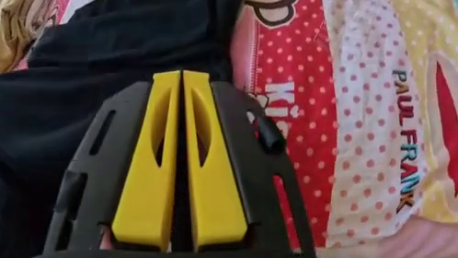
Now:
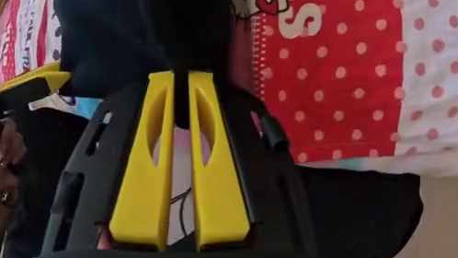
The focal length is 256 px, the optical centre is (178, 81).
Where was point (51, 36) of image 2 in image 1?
hidden
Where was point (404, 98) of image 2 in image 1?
[331, 211]
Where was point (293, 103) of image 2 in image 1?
hidden
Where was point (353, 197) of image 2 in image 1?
out of view
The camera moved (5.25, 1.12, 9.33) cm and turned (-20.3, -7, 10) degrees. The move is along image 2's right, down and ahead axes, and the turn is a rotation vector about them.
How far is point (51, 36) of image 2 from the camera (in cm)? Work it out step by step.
Same point in image 1: hidden, so can't triangulate
Depth by eye: about 38.4 cm
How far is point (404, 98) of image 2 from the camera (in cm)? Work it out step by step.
Same point in image 1: (331, 211)
Lens distortion: too large to triangulate
Depth by eye: about 12.3 cm
